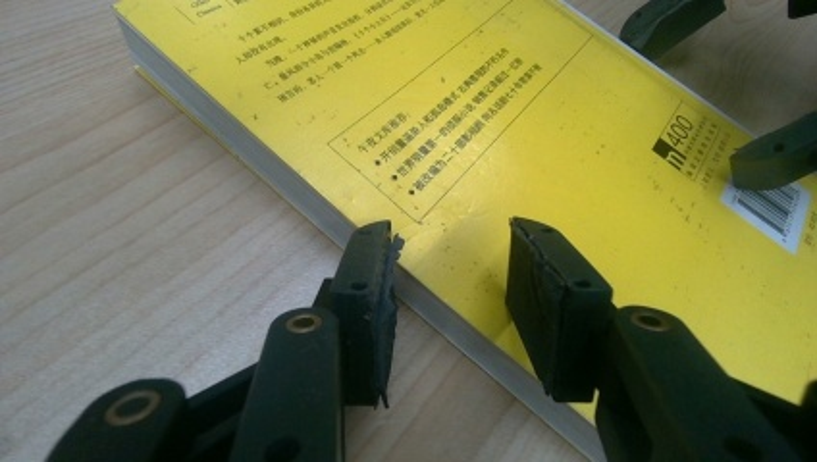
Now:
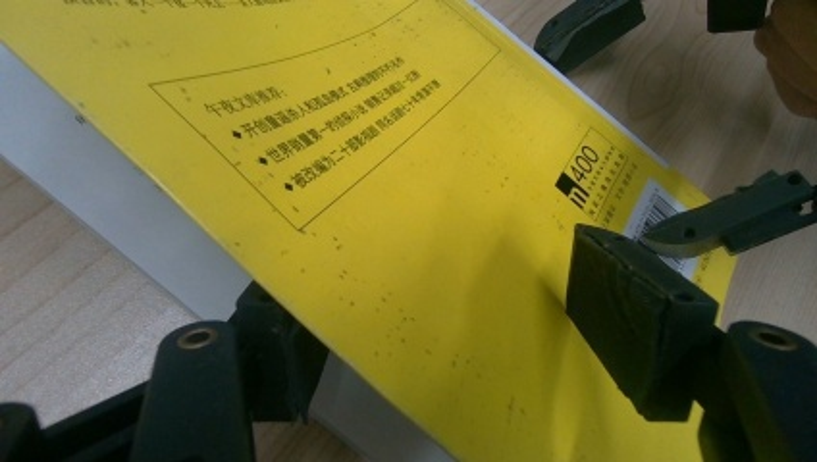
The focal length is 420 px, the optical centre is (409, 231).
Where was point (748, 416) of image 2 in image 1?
on the gripper
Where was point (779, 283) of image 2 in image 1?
out of view
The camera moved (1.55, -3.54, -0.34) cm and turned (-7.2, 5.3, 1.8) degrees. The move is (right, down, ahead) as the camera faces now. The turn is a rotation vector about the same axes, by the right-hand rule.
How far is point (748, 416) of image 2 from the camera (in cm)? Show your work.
Match in image 1: it moves with the camera, so can't triangulate
Depth by eye ≈ 5.2 cm
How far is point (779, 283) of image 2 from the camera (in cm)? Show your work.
Match in image 1: out of view, so can't triangulate
Depth by eye ≈ 18.0 cm
